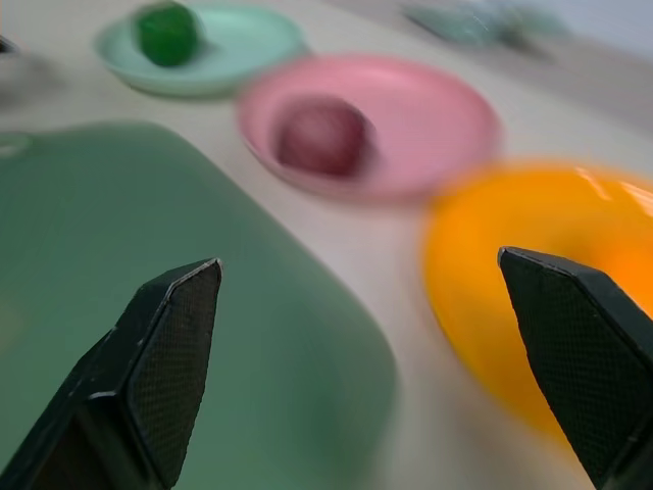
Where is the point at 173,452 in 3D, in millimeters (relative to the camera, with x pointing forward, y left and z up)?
(69, 25, -36)

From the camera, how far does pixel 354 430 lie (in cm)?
16.7

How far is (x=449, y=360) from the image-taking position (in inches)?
7.55

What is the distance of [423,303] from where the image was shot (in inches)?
8.50

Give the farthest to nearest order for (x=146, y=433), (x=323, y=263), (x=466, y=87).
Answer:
1. (x=466, y=87)
2. (x=323, y=263)
3. (x=146, y=433)

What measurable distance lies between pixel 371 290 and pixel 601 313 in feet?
0.512

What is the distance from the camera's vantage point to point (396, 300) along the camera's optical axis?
0.217 m

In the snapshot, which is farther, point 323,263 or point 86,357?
point 323,263

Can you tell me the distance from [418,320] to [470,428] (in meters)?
0.057

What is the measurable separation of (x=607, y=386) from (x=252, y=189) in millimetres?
240

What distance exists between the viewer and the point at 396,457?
0.161 meters

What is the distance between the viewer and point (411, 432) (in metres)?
0.169

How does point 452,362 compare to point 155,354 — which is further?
point 452,362

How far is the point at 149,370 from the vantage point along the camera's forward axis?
0.204 feet

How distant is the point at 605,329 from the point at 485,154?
0.255 metres

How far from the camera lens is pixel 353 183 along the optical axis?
0.279 meters

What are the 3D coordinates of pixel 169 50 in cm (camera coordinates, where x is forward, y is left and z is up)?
(36.6, 13.9, 17.8)

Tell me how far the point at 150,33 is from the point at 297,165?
20.9 centimetres

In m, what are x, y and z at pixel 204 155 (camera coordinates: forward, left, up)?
(0.302, 0.087, 0.067)

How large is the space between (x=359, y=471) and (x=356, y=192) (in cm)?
16.7

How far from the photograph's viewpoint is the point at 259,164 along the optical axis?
29.4 cm

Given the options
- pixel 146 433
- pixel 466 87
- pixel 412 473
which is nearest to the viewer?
pixel 146 433

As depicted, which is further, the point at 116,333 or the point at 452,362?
the point at 452,362
